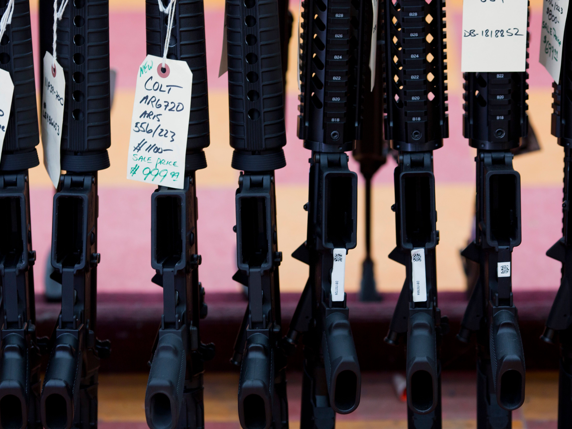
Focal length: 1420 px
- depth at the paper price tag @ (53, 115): 1.3 metres
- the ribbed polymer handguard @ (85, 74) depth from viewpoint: 1.3 metres
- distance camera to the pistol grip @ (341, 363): 1.2 metres
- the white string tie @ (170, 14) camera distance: 1.2 metres
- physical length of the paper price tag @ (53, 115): 0.1 metres
